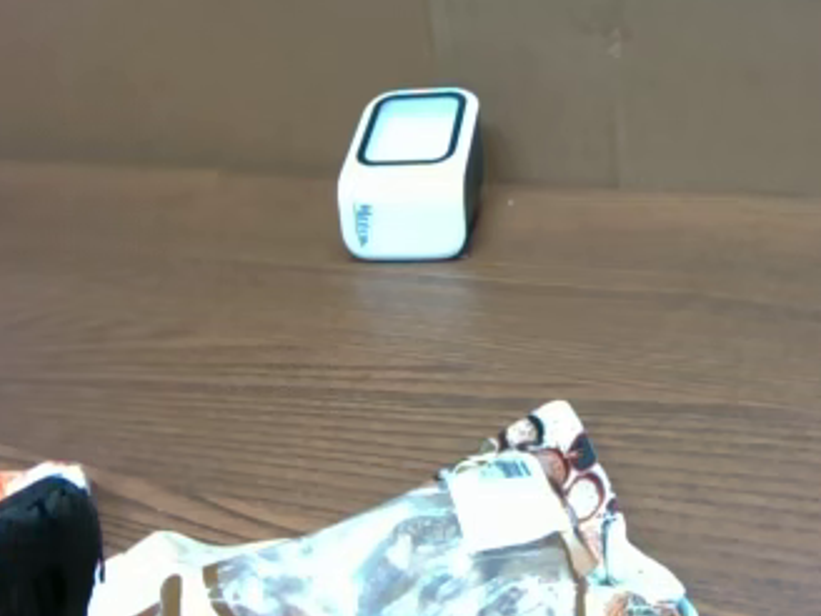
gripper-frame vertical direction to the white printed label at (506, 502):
down
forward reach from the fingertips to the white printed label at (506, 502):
0.17 m
